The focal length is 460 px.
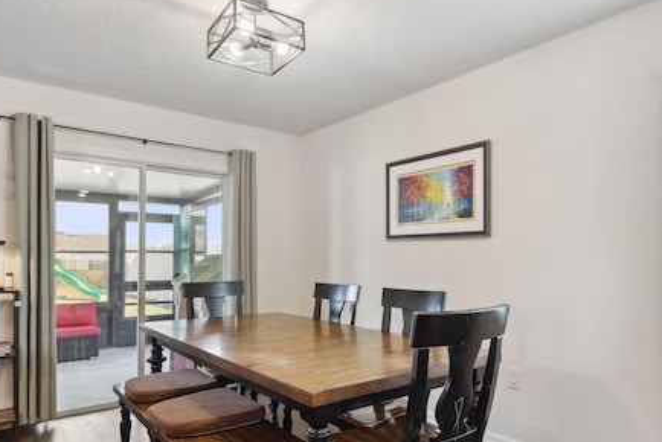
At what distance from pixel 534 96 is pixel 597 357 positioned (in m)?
1.55

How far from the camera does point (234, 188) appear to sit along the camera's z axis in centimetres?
440

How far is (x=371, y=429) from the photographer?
1.83m

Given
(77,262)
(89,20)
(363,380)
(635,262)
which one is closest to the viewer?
(363,380)

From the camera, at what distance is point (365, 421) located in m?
1.91

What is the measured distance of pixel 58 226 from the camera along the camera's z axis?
373 cm

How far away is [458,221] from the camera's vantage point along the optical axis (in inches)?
123

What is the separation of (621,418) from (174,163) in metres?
3.85

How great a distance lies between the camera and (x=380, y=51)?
113 inches

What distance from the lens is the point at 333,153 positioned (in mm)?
4479

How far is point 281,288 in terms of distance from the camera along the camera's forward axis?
464 cm

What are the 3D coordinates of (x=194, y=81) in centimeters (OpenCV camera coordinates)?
(-97, -100, 349)

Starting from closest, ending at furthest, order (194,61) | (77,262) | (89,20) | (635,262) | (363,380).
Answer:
(363,380), (635,262), (89,20), (194,61), (77,262)

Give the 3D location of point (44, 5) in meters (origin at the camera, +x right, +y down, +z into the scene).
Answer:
(-1.43, -1.07, 2.52)

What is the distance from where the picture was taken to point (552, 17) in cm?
241

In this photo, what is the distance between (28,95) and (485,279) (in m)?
3.52

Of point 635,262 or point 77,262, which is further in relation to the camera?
point 77,262

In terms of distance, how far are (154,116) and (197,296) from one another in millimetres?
1768

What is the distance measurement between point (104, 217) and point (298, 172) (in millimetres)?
1865

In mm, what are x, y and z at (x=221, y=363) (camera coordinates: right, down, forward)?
(-423, 565, 1795)

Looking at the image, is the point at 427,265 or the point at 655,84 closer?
the point at 655,84

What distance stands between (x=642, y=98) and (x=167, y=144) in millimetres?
3564
